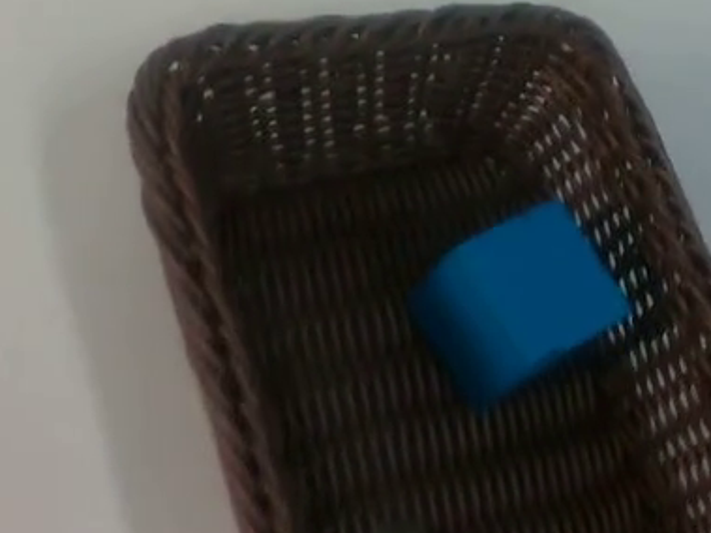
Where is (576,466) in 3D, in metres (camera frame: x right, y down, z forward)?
(0.083, 0.075, 0.428)

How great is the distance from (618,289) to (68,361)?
0.19 metres

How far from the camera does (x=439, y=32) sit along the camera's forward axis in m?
0.42

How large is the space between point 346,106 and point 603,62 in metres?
0.10

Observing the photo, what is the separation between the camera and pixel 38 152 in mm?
440

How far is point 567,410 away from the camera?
437mm

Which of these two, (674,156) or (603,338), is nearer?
(603,338)

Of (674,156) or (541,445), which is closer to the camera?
(541,445)

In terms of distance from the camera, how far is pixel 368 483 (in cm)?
40.4

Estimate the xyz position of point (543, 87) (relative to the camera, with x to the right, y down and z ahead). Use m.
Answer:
(0.074, -0.071, 0.453)

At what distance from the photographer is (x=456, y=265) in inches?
15.35

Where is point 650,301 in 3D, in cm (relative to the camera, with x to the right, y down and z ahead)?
(10.9, 1.3, 42.0)

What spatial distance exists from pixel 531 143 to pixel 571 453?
127 millimetres

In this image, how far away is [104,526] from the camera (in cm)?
38.7

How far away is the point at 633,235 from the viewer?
42.6cm

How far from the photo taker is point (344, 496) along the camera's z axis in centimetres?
40.0

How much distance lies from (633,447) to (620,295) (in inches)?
2.76

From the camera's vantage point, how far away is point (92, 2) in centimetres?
47.4

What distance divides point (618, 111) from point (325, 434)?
6.46 inches

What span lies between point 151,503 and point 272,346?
0.224ft

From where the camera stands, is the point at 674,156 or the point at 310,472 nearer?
the point at 310,472
